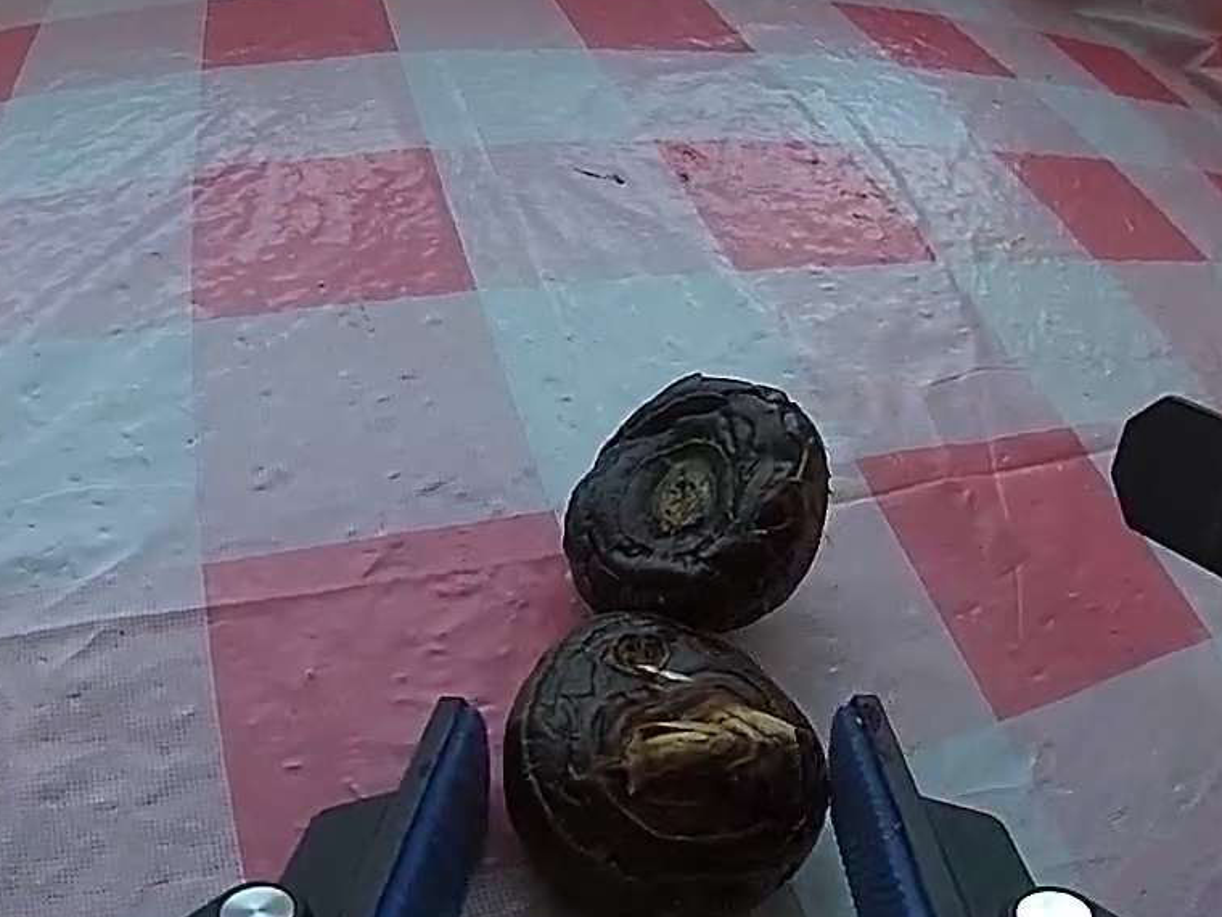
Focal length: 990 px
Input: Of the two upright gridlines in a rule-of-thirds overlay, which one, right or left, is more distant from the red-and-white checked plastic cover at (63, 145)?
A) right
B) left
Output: A
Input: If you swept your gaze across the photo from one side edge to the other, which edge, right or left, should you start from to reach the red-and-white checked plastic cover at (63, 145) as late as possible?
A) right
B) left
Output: A
